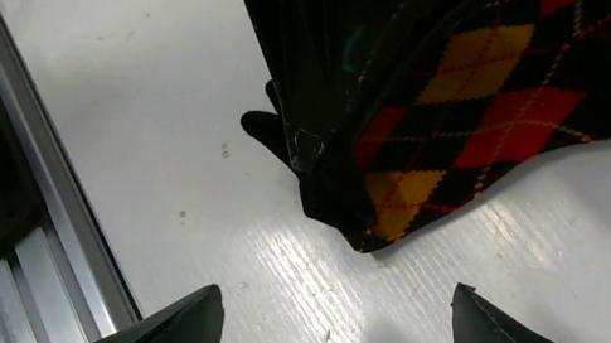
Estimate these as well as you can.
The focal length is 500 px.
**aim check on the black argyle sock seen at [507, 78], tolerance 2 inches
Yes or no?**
No

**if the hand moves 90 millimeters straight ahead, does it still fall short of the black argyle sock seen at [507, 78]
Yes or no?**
Yes

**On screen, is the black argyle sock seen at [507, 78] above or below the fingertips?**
Above

